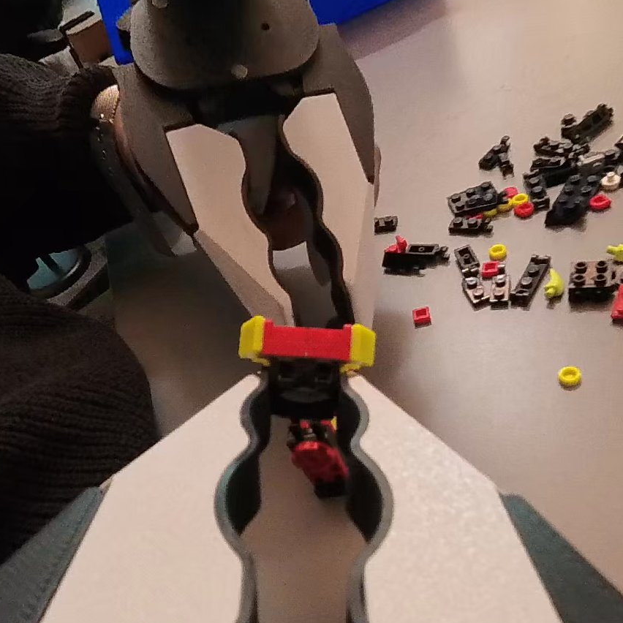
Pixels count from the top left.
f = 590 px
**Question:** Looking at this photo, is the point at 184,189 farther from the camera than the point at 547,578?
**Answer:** Yes

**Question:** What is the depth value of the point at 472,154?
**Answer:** 36.8 centimeters

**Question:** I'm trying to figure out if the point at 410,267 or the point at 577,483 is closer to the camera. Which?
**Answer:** The point at 577,483

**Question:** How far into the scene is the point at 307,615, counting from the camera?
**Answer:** 19.5 centimeters

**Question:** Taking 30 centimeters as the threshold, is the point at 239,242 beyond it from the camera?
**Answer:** No

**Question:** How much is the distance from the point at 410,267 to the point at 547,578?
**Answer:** 24.6 centimeters

